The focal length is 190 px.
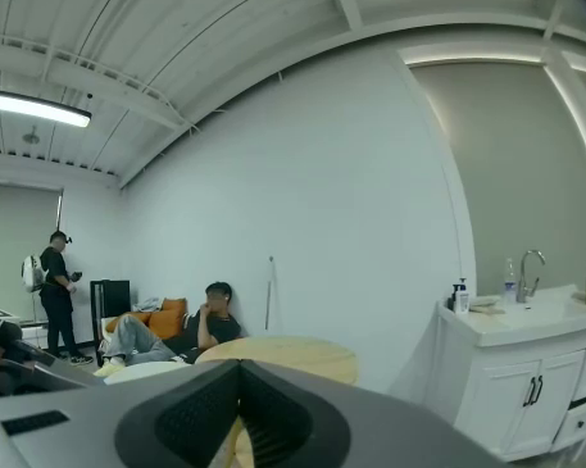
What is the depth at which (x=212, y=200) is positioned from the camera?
5.445 feet

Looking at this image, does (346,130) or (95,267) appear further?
(95,267)

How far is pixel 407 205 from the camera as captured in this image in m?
1.068

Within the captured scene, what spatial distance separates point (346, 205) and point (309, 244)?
32.5cm

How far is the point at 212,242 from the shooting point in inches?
62.60

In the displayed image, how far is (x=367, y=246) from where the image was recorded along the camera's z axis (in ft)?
3.671

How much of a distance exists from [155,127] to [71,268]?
2376mm

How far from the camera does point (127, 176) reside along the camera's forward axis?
7.749 ft

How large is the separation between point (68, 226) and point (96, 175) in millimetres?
1003

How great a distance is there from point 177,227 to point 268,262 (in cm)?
118.7

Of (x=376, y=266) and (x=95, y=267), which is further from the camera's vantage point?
(x=95, y=267)

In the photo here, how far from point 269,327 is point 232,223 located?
865 millimetres

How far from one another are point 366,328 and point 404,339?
0.223 metres

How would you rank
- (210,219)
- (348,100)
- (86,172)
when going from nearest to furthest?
1. (348,100)
2. (210,219)
3. (86,172)

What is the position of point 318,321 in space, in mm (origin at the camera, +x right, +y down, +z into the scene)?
(176, 534, 1147)

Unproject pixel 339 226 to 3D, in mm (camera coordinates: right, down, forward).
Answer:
(278, -49, 1200)

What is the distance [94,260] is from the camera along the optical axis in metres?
1.971

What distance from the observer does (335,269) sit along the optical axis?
116.7cm

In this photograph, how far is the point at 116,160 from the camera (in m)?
2.159

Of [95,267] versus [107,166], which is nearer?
[95,267]

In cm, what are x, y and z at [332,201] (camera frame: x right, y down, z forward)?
(24.7, -19.9, 124.0)

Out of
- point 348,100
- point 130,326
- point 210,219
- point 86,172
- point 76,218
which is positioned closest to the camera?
point 130,326

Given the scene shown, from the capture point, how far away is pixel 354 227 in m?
1.164
